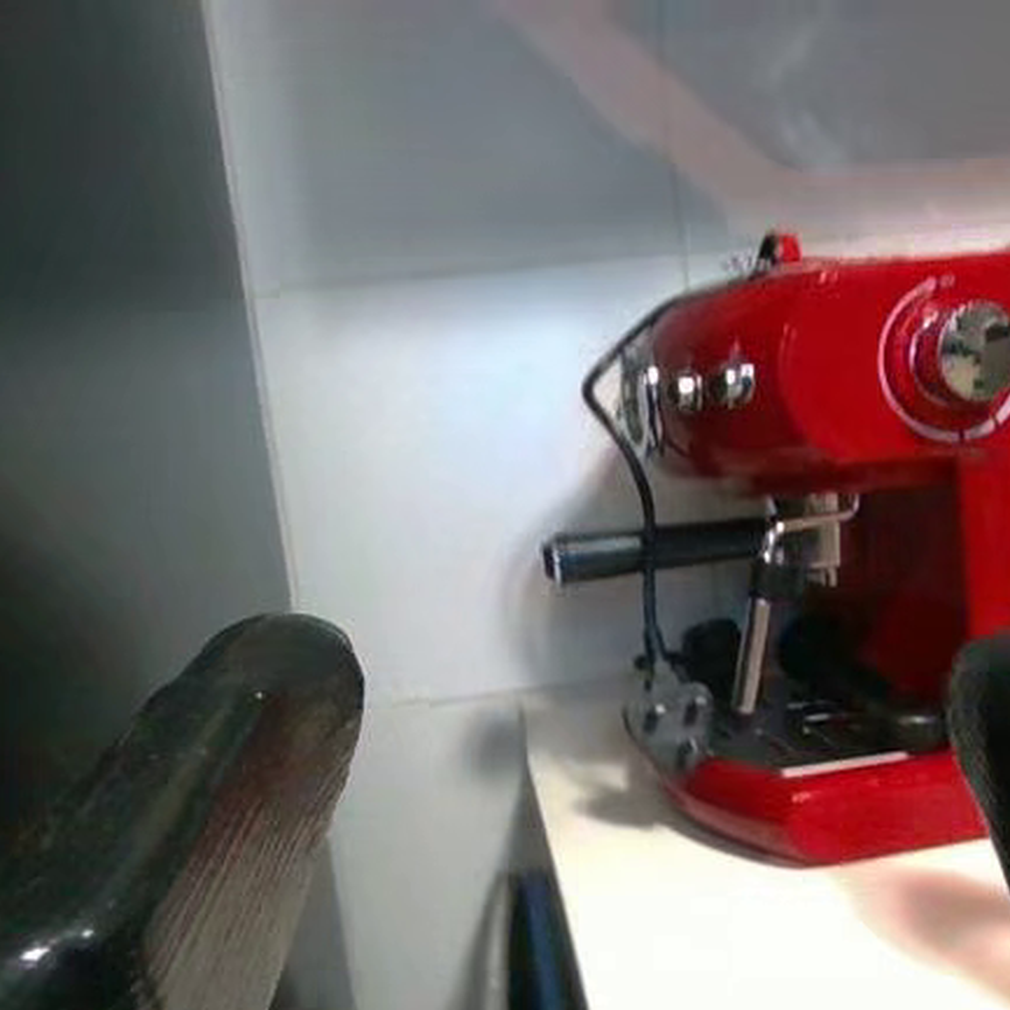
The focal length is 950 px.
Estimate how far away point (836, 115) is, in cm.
63.2
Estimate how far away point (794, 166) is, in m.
0.63
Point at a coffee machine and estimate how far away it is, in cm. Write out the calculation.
Position in the image: (943, 425)
Opposite edges: (857, 857), (861, 260)
Apparent span = sqrt((861 - 857)**2 + (857 - 260)**2) = 597 px
Actual span ~ 26.8 cm
Depth = focal length * actual span / apparent span = 950 * 26.8 / 597 = 42.6 cm
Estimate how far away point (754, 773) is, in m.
0.46
